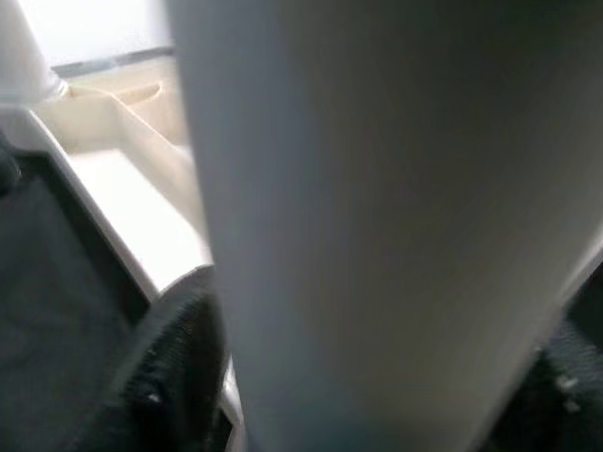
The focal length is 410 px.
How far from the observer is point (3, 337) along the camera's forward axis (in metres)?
0.196

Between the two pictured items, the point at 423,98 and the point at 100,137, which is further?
the point at 100,137

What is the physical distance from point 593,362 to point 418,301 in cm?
3.2

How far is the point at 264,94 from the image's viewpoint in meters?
0.044

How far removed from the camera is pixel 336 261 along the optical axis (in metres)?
0.050

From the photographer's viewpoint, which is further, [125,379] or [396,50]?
[125,379]

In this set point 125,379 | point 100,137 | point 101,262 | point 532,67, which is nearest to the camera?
point 532,67

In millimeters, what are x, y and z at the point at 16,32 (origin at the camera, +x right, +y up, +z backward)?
(-216, 147, -311)

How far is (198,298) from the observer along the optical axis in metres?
0.078

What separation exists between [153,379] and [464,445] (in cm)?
5.0

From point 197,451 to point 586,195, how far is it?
7.0 centimetres

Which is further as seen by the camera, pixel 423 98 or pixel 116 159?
pixel 116 159

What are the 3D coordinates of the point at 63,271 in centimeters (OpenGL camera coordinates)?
(-13.5, -2.6, -23.2)

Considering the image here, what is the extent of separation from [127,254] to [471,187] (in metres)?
0.226

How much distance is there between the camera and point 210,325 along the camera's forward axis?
79 millimetres

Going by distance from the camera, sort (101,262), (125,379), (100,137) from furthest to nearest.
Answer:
(100,137) > (101,262) > (125,379)

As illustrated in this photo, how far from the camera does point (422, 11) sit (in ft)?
0.125

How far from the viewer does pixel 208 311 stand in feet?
0.258

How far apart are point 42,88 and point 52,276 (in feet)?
0.618

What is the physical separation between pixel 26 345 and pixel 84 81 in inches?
10.05

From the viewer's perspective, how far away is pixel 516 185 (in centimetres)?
4.5

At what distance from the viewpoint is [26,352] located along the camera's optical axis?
0.190m

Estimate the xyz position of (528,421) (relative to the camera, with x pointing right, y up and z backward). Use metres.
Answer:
(0.035, -0.030, -0.062)
